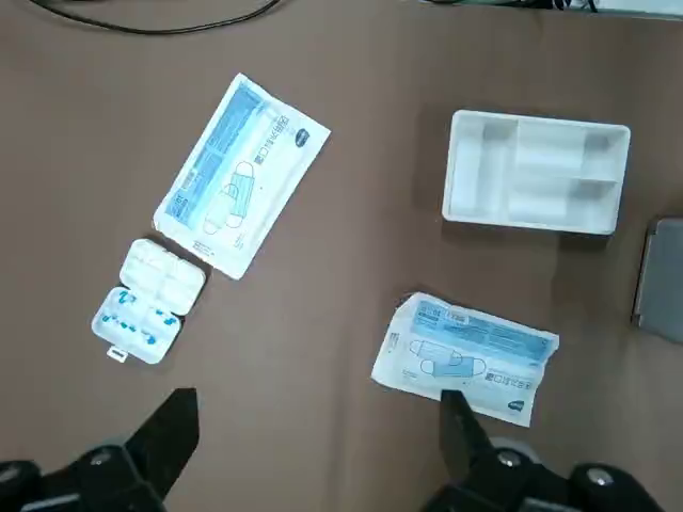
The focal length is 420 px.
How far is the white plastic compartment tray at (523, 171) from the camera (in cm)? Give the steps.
Actual size ≈ 23.4 cm
Edge pixels: (447, 164), (622, 181)
Size in the image = √((622 − 447)² + (181 − 164)²) = 176 px
Distance from the camera = focal length × actual size / size in the image = 420 × 23.4 / 176 = 55.8 cm
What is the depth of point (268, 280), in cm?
59.2
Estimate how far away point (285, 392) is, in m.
0.61
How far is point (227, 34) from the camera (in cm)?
55.7
